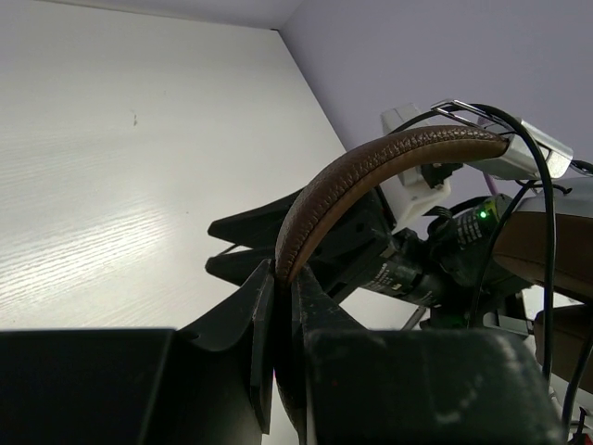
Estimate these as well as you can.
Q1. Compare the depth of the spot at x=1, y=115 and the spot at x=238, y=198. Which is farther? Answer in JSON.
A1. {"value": "spot at x=238, y=198"}

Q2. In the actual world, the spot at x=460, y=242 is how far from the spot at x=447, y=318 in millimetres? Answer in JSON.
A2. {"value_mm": 82}

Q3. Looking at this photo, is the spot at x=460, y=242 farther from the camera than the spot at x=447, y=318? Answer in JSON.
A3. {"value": false}

